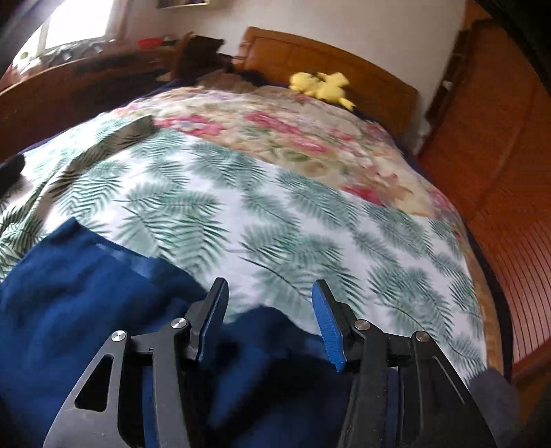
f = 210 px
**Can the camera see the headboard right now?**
Yep

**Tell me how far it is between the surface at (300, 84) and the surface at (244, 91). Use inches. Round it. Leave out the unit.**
15

